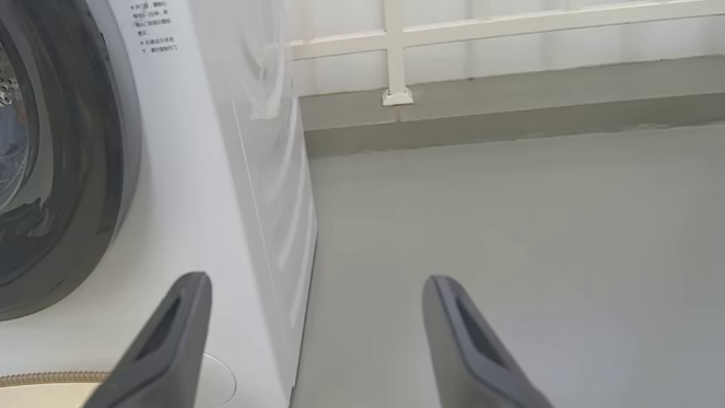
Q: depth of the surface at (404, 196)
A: 105.9 cm
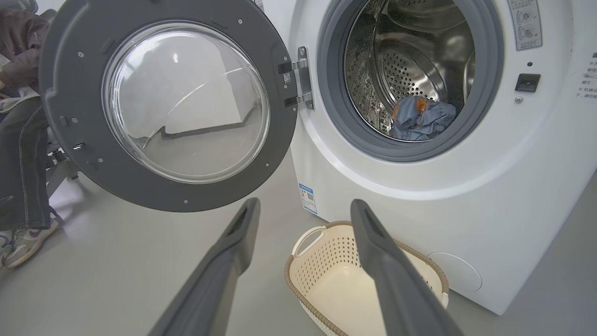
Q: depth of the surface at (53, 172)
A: 91.3 cm
